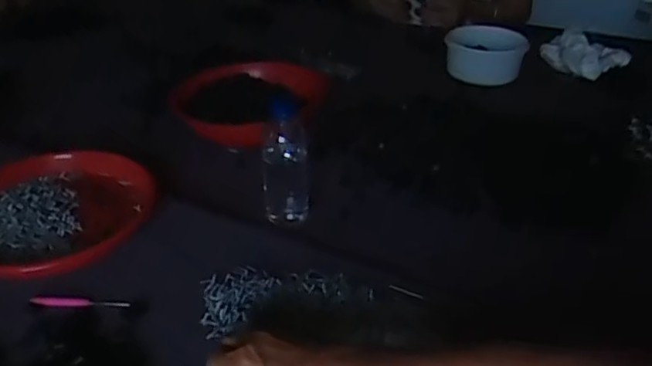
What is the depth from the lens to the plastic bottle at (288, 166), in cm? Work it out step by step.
Edge pixels: (282, 94), (287, 224)
True size parallel to the image plane ≈ 16.9 cm
Size in the image = √((287 - 282)² + (224 - 94)²) = 130 px
Focal length ≈ 590 px
Distance = focal length × true size / size in the image = 590 × 16.9 / 130 = 76.7 cm
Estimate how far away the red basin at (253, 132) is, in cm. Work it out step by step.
Edge pixels: (169, 104), (324, 95)
True size parallel to the image plane ≈ 25.6 cm
Size in the image = √((324 - 169)² + (104 - 95)²) = 155 px
Distance = focal length × true size / size in the image = 590 × 25.6 / 155 = 97.4 cm
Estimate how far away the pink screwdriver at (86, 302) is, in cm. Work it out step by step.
Edge pixels: (28, 301), (130, 304)
True size parallel to the image plane ≈ 10.8 cm
Size in the image = √((130 - 28)² + (304 - 301)²) = 102 px
Distance = focal length × true size / size in the image = 590 × 10.8 / 102 = 62.5 cm
